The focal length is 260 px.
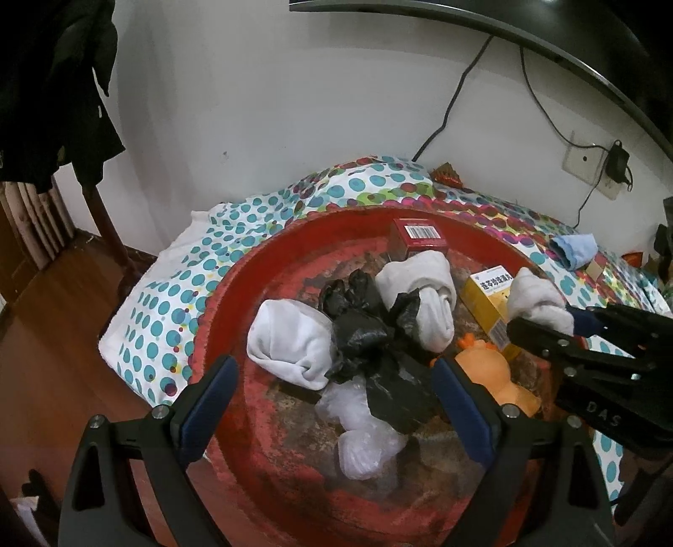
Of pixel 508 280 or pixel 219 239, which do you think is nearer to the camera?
pixel 508 280

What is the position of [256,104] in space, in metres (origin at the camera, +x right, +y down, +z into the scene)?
(-0.169, -0.389, 0.441)

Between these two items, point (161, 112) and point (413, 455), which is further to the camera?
point (161, 112)

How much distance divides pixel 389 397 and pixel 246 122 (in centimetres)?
60.1

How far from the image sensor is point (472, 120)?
0.34 metres

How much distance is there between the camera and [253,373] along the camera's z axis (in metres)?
0.18

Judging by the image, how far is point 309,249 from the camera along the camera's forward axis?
10.39 inches

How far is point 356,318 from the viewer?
0.14 metres

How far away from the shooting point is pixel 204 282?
369 millimetres

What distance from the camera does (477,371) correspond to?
139 mm

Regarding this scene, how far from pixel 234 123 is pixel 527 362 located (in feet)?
2.23

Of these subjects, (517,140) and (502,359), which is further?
(517,140)

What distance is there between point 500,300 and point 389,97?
392 mm

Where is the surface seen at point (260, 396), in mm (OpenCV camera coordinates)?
(-52, 78, 165)

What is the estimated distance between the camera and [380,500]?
117 millimetres

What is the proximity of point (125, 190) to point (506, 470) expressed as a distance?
4.178 feet

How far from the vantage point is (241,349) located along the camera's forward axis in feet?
0.62

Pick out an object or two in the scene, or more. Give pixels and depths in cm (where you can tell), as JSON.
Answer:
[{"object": "clear bag", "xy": [361, 429]}, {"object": "red barcode box", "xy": [417, 238], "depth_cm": 22.2}, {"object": "orange duck toy", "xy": [492, 378], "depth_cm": 13.4}, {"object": "yellow box", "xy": [483, 290], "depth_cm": 20.2}, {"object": "black plastic bag", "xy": [366, 337], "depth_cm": 12.9}]
